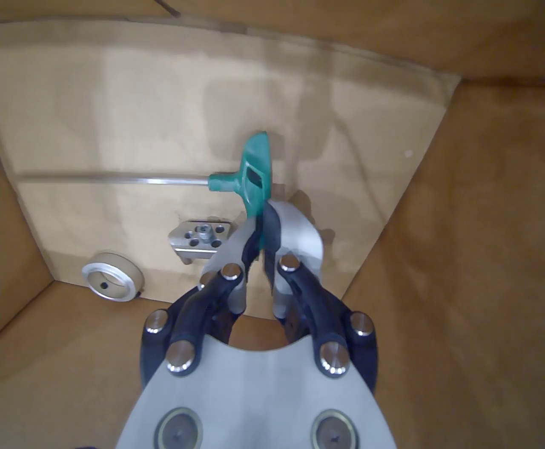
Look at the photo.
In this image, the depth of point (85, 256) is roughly 17.7 cm.
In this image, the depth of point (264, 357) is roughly 5.7 cm.
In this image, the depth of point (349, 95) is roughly 10.4 cm.
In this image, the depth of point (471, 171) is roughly 8.9 cm.
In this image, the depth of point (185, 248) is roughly 13.1 cm.
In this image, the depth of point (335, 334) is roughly 6.1 cm.
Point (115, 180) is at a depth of 13.7 cm.
